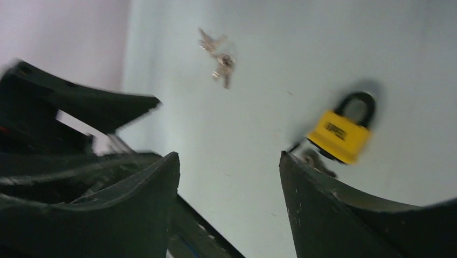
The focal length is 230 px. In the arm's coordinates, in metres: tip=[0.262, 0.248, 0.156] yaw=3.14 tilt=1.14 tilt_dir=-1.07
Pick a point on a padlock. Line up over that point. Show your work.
Padlock: at (340, 134)
Where the gripper would land: (314, 150)
Offset right in the picture ≈ 0.025 m
Offset up in the picture ≈ 0.015 m
Picture right, in the arm's axes = (cos(yaw), sin(yaw)) = (cos(3.14), sin(3.14)) = (-1.000, 0.002)
Picture up, in the arm's axes = (-sin(yaw), cos(yaw)) = (-0.002, -1.000)
Move = offset right × picture right + offset up × picture up = 0.025 × (-1.000, 0.002) + 0.015 × (-0.002, -1.000) = (-0.025, -0.015) m
New position = tip + move = (0.262, 0.248) + (-0.025, -0.015) = (0.237, 0.233) m
Length of the move = √((-0.025)² + (-0.015)²) = 0.029 m
Lined up before moving (within 0.02 m)? 0.029 ≥ 0.02, so no
